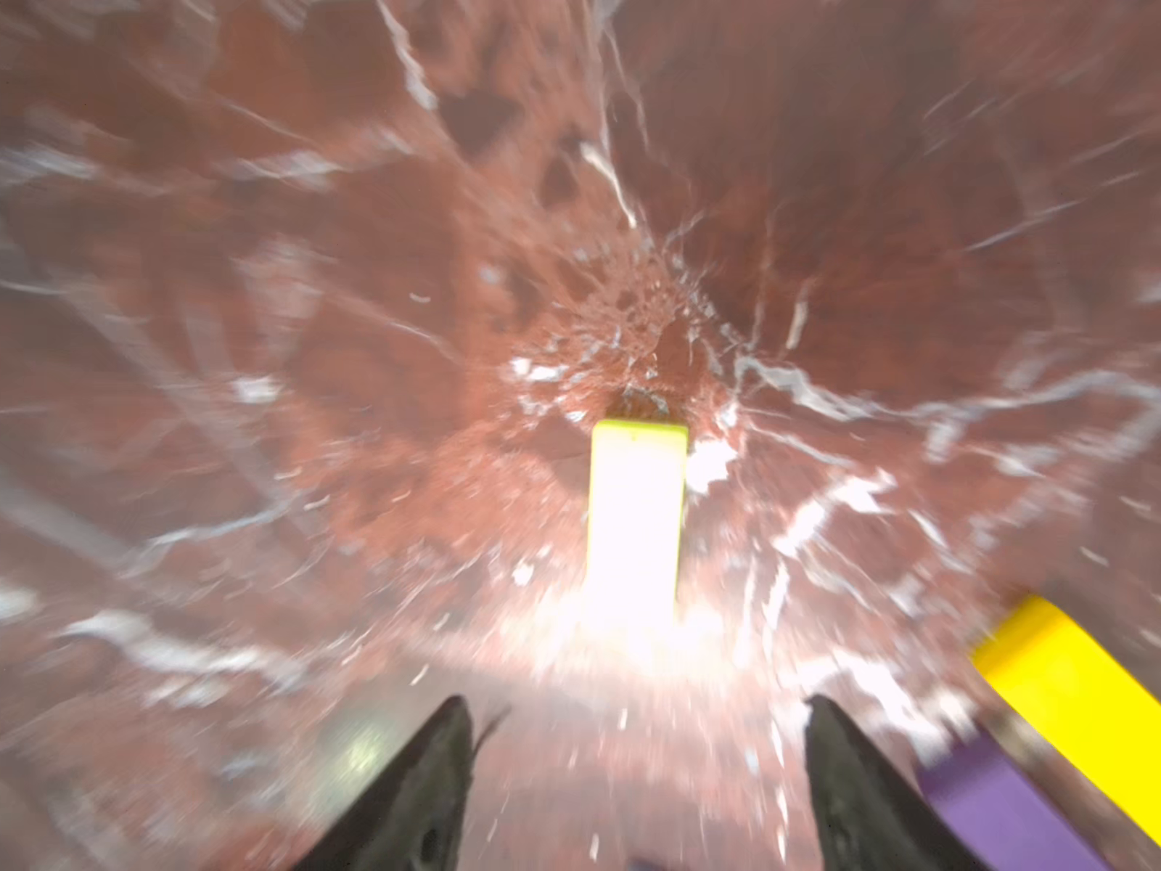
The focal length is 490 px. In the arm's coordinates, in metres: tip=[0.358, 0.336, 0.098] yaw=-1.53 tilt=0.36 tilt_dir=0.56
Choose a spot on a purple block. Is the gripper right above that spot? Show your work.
Purple block: at (996, 811)
Spot straight below the gripper: (676, 569)
Error right in the image ≈ 0.105 m
Error up in the image ≈ -0.071 m
Image right, in the arm's axes = (cos(yaw), sin(yaw)) = (cos(-1.53), sin(-1.53)) = (0.041, -0.999)
Image up, in the arm's axes = (-sin(yaw), cos(yaw)) = (0.999, 0.041)
Move = error right × image right + error up × image up = 0.105 × (0.041, -0.999) + (-0.071) × (0.999, 0.041) = (-0.067, -0.108) m
Target = tip + move = (0.358, 0.336) + (-0.067, -0.108) = (0.291, 0.228) m
Length of the move = √((-0.067)² + (-0.108)²) = 0.127 m
Lined up (within 0.02 m)? 0.127 ≥ 0.02, so no
